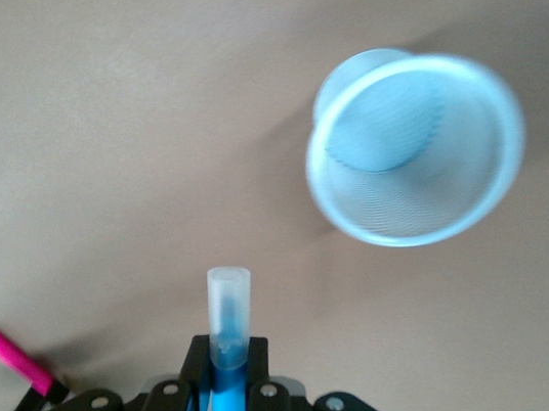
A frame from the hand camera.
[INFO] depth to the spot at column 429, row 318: 33.7 centimetres
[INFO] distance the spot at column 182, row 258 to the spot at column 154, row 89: 13.8 centimetres
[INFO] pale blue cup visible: Yes
